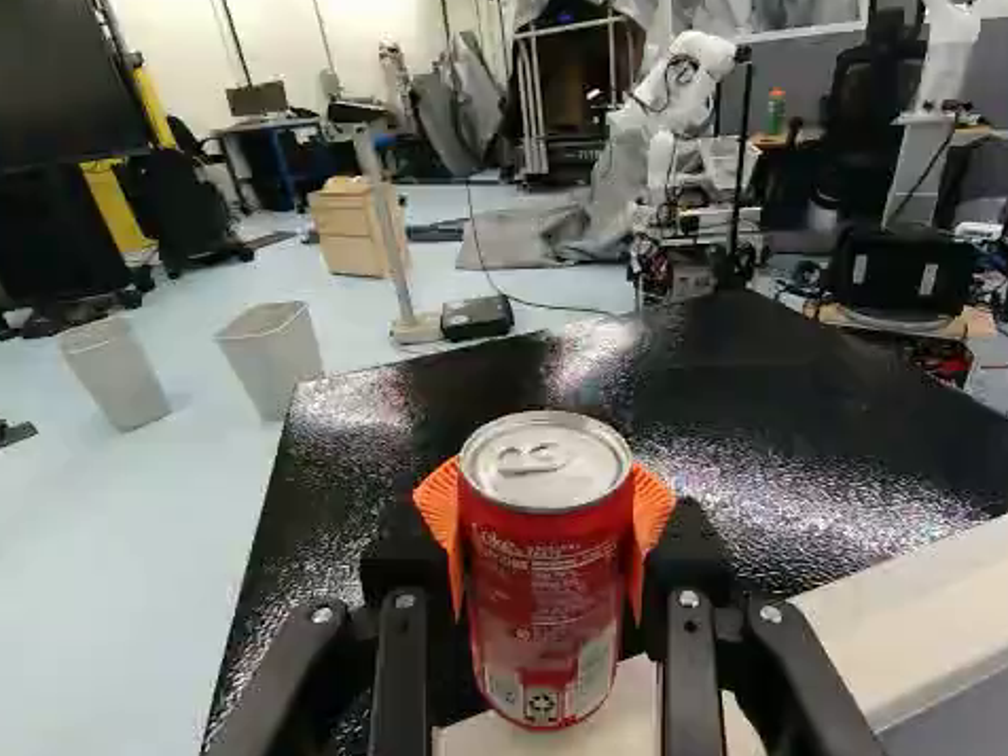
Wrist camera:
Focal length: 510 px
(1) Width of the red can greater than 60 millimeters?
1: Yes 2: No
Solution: 2
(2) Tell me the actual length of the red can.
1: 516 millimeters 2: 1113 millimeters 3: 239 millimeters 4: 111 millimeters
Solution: 4
